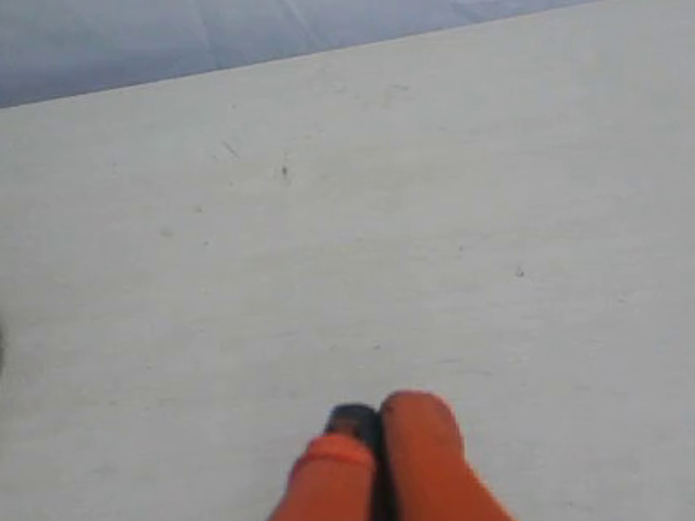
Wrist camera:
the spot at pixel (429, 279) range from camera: 43.1 cm
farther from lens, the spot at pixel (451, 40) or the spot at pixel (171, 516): the spot at pixel (451, 40)
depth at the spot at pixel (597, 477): 32.3 cm
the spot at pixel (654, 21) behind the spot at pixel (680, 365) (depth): 25.5 cm
